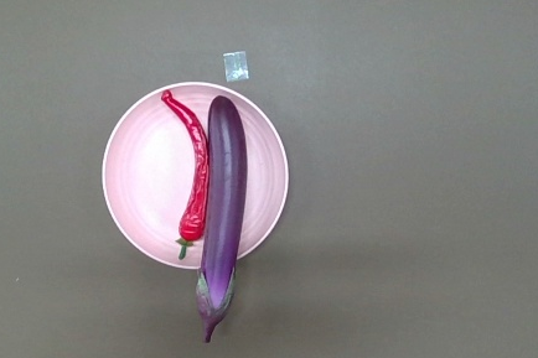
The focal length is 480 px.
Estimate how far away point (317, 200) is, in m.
0.529
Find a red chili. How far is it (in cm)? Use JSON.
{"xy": [194, 219], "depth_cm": 50.7}
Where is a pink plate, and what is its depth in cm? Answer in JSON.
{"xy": [149, 159], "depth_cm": 52.1}
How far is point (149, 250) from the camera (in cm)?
51.8
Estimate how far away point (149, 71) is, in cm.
52.0
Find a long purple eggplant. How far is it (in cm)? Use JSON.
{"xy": [227, 130], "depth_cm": 46.9}
